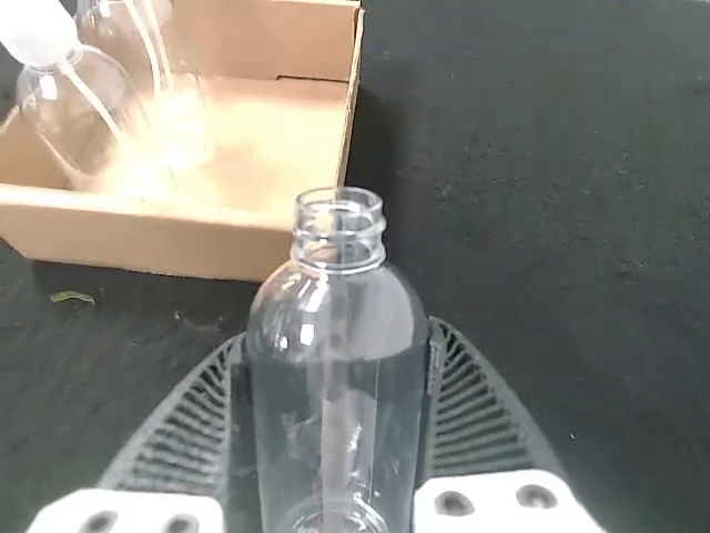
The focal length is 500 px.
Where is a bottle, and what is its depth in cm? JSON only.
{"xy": [336, 341], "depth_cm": 9.9}
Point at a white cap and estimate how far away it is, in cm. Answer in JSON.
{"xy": [38, 30], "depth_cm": 16.3}
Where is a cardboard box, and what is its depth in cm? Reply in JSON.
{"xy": [277, 66], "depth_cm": 29.9}
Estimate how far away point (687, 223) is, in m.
0.254
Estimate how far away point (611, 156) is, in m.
0.275
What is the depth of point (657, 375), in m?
0.217
